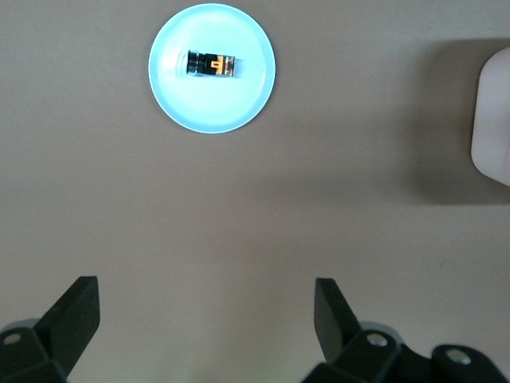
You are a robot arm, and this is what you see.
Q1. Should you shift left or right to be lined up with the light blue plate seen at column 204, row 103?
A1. From what I can see, left.

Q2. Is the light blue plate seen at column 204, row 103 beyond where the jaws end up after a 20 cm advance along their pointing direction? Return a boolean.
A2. True

